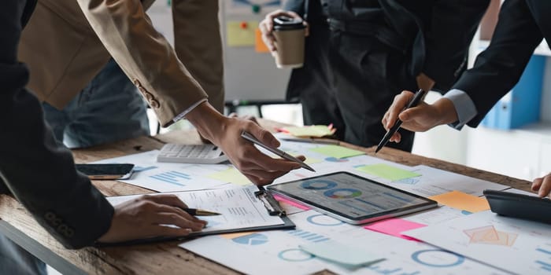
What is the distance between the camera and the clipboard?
138 cm.

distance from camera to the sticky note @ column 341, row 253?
118 cm.

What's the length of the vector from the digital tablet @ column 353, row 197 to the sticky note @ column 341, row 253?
20 cm.

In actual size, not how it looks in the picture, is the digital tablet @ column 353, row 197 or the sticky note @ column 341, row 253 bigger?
The digital tablet.

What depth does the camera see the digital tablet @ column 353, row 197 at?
137 cm.

